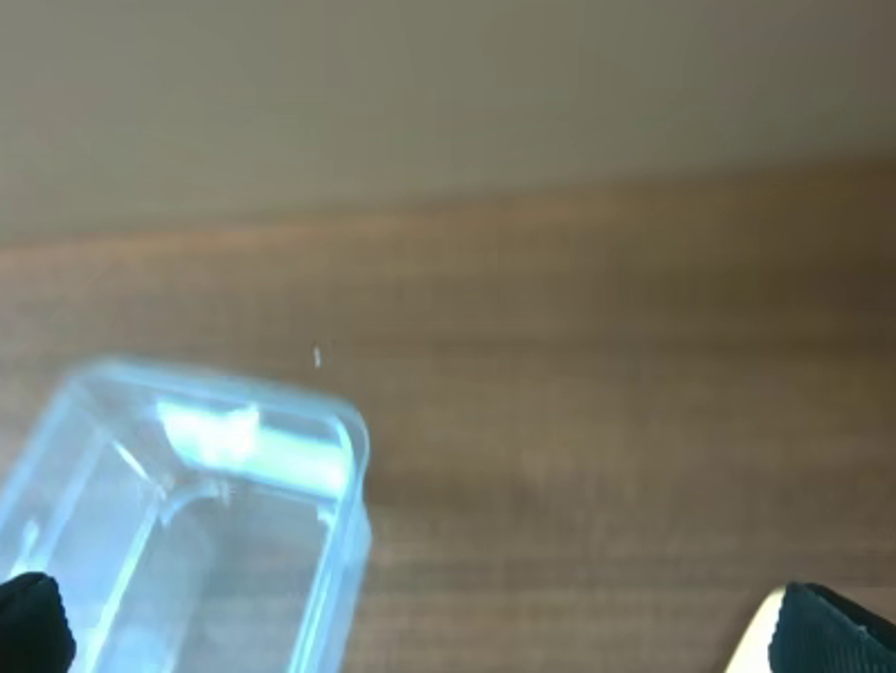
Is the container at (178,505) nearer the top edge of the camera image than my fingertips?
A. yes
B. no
A
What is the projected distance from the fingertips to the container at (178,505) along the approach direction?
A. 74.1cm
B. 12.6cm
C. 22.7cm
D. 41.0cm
C
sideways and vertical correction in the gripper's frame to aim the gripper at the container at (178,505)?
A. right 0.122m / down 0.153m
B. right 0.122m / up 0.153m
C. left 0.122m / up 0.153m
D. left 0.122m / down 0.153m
D
